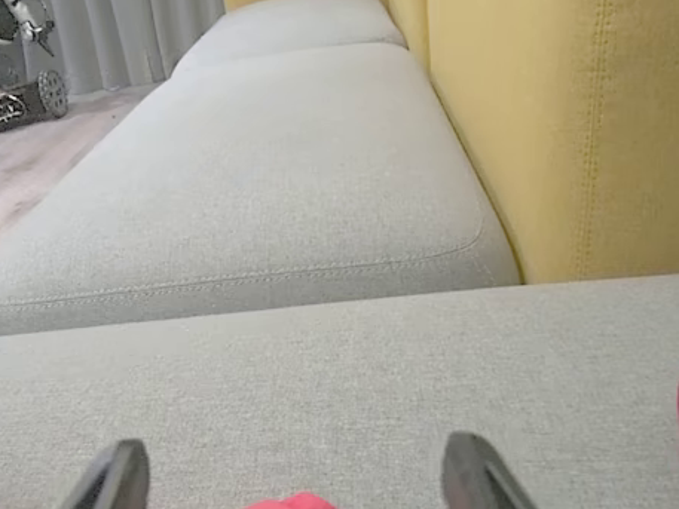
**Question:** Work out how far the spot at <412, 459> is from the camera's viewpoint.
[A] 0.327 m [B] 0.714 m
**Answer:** A

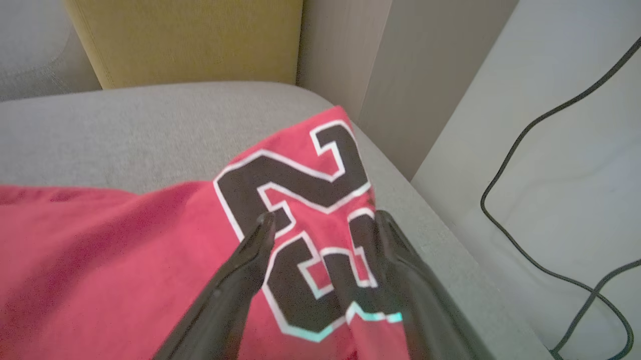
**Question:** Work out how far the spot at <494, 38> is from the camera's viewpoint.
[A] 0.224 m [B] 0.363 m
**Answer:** B

